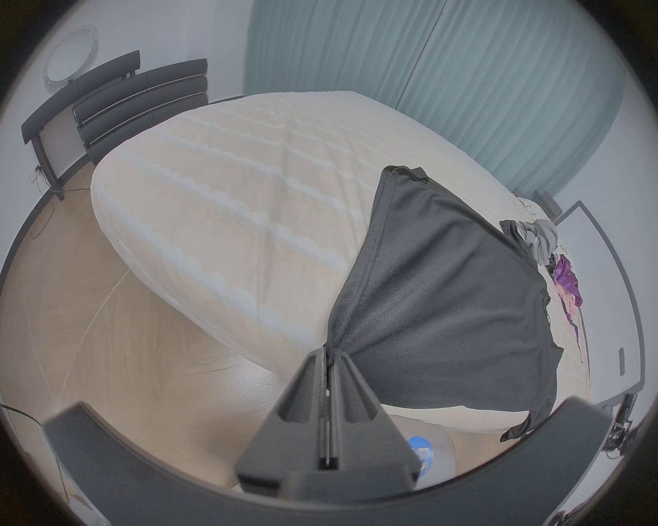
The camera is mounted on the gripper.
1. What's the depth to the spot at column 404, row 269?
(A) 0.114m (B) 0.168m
B
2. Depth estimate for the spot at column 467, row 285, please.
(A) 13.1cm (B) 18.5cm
B
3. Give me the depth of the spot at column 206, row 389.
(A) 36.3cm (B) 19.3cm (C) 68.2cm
A
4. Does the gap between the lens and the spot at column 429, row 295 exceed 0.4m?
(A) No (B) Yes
A
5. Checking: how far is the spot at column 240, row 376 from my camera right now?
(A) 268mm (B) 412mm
B
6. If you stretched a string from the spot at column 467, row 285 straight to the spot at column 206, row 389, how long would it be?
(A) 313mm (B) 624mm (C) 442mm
B
